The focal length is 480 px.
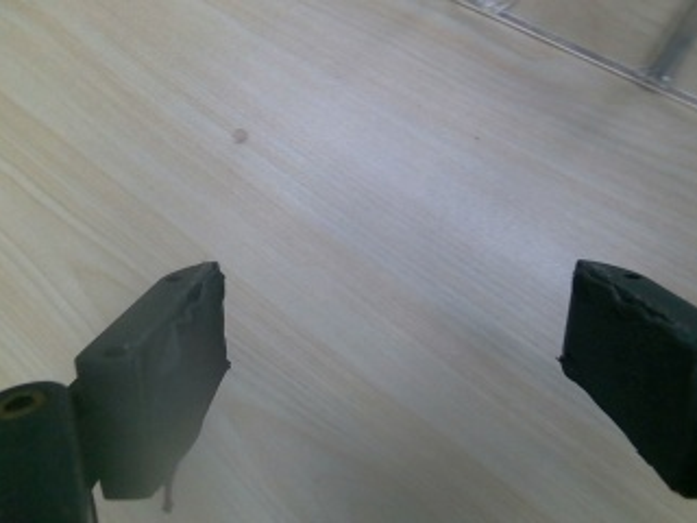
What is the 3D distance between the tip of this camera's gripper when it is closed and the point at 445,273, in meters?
0.050

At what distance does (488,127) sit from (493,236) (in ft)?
0.128

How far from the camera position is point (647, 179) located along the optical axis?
15.0cm

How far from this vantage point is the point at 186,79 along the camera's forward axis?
0.632 ft

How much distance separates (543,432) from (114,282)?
0.160 meters

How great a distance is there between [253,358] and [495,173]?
105 millimetres

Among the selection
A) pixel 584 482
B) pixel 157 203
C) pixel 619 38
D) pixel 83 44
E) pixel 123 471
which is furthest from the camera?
pixel 83 44

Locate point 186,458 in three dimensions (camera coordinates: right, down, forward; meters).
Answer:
(-0.056, 0.068, 0.163)

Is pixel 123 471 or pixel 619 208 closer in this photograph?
pixel 123 471

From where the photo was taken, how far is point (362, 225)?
16.6cm

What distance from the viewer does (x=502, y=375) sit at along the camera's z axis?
0.148m

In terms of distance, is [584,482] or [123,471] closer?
[123,471]

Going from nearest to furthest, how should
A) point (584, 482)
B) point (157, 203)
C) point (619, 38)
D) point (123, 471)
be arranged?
point (123, 471), point (584, 482), point (619, 38), point (157, 203)

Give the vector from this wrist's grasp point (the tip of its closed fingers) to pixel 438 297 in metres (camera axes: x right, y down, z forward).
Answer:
(0.020, 0.006, 0.044)

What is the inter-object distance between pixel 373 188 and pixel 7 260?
0.504 feet

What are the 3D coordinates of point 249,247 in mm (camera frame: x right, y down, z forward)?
(-36, -5, 174)

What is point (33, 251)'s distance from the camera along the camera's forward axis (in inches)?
7.60

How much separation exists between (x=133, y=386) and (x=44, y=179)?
6.84 inches

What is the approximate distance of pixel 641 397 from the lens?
76mm

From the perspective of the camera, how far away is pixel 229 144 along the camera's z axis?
0.183 meters

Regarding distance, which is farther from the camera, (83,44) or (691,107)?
(83,44)

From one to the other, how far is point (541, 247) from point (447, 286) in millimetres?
33

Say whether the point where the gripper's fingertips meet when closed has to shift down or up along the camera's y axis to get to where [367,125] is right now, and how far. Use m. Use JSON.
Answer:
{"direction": "up", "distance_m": 0.056}

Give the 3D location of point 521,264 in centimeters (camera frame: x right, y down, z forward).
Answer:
(5.6, 0.1, 15.3)

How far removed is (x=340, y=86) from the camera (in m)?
0.178

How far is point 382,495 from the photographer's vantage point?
0.148 meters

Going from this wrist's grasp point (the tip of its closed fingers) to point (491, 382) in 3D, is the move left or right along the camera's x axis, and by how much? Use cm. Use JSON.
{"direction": "right", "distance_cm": 3.5}
